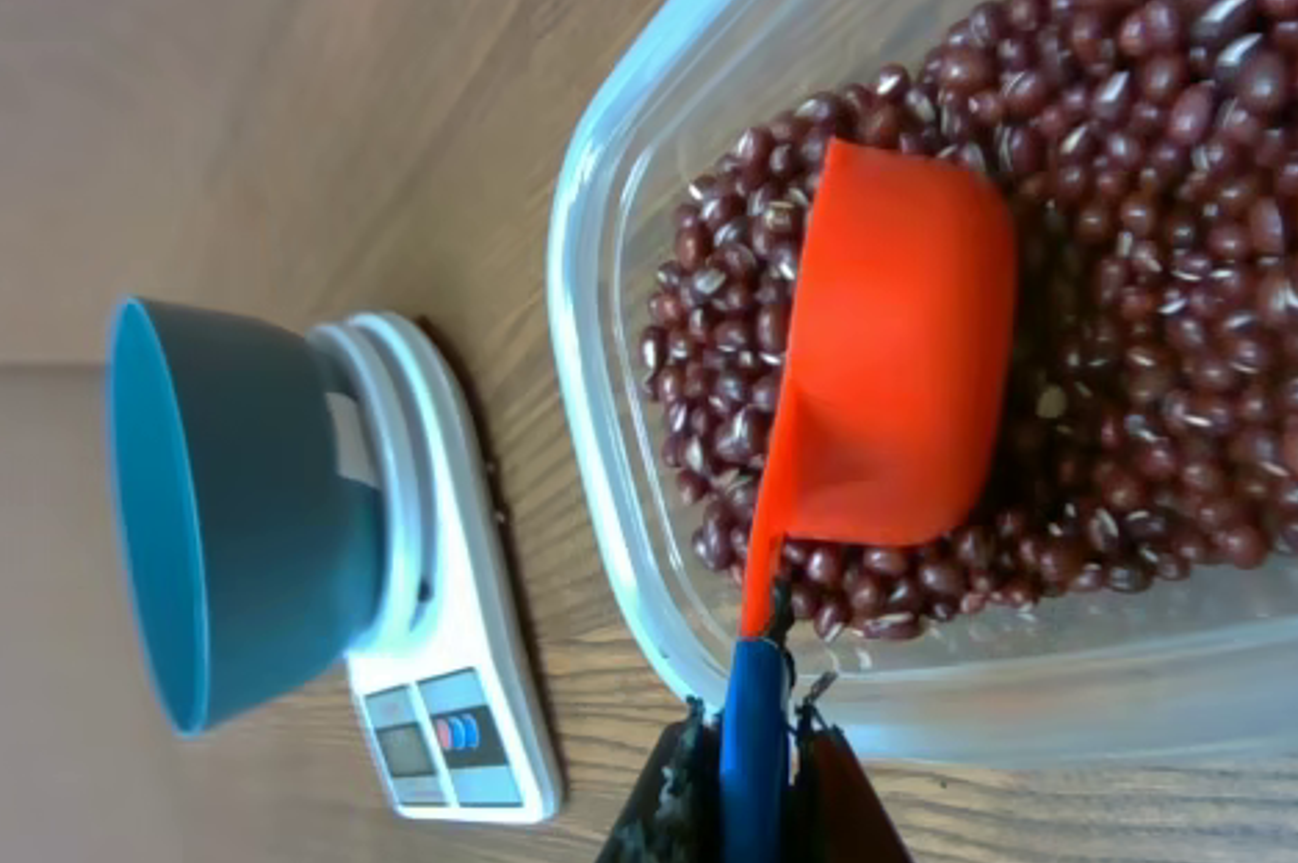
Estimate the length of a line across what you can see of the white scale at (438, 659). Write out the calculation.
Physical span: about 21.2 cm
Edge pixels: (355, 316), (475, 819)
Span in pixels = sqrt((475 - 355)^2 + (819 - 316)^2) = 517 px
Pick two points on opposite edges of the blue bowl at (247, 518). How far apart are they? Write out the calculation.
Physical span: about 14.1 cm
Edge pixels: (212, 310), (282, 693)
Span in pixels = sqrt((282 - 212)^2 + (693 - 310)^2) = 389 px
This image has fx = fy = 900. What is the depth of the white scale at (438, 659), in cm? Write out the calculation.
Distance from the camera = focal length * physical span / span in pixels = 900 * 21.2 / 517 = 36.9 cm
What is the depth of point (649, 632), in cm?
15.5
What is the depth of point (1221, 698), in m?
0.09
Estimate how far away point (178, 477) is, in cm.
40.2
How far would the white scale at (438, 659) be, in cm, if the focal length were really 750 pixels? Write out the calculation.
Distance from the camera = focal length * physical span / span in pixels = 750 * 21.2 / 517 = 30.8 cm
